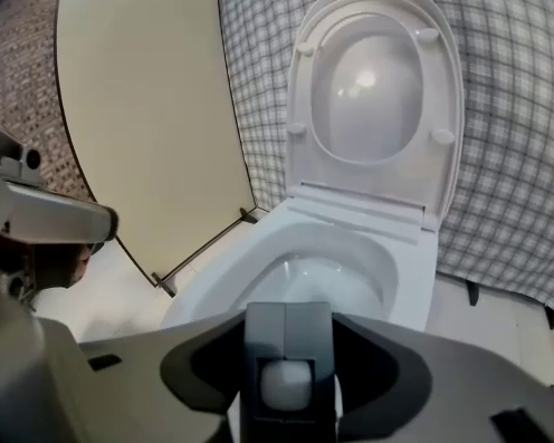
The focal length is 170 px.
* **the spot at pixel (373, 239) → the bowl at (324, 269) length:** 17.2 cm
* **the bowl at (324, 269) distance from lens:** 41.8 cm
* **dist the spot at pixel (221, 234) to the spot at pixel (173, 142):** 62.7 cm
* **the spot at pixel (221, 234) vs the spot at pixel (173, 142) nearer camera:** The spot at pixel (173, 142)
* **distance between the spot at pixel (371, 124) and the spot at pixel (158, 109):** 91.4 cm
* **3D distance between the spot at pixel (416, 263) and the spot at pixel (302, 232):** 24.0 cm
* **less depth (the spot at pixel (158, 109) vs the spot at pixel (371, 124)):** The spot at pixel (371, 124)
